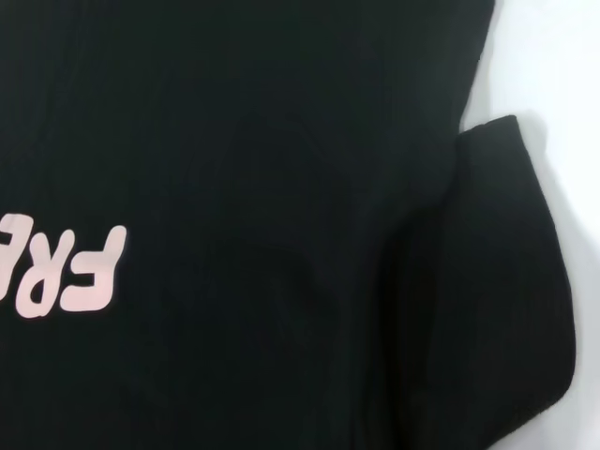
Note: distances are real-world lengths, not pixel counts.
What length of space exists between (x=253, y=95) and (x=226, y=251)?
8.7cm

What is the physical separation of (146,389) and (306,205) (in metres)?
0.111

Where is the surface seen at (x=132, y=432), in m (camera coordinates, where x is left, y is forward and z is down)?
(0.078, 0.257, 0.092)

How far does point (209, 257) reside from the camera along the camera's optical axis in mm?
273

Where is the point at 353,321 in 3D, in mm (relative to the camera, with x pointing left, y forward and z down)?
(-19, 229, 38)

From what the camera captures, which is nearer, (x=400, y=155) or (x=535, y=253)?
(x=535, y=253)

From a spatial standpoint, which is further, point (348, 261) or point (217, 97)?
point (217, 97)

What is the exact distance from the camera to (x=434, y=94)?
25.2 cm

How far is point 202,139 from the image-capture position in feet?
0.996

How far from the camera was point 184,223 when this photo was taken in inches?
11.34

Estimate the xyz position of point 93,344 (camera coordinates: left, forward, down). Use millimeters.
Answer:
(106, 285, 59)

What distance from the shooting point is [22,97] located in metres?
0.390

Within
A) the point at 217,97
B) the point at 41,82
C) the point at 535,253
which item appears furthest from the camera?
the point at 41,82

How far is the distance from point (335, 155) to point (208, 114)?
8.5 centimetres

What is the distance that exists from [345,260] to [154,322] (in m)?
0.101

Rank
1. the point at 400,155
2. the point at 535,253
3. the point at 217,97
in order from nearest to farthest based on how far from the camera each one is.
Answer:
the point at 535,253, the point at 400,155, the point at 217,97

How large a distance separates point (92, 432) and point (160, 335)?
5.4 centimetres

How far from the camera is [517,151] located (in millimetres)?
225

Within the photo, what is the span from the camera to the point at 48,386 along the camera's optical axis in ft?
0.945

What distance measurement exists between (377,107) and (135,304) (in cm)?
15.1

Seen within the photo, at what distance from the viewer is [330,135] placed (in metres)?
0.268

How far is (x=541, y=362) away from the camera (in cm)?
19.5
